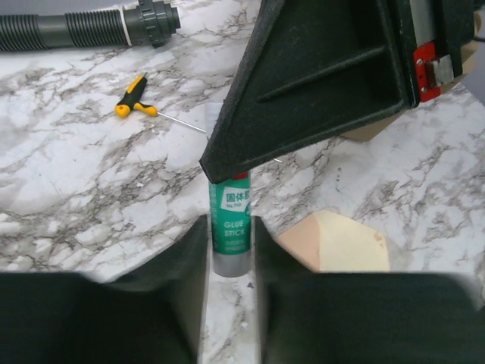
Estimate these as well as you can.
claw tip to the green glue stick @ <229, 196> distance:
1.9 cm
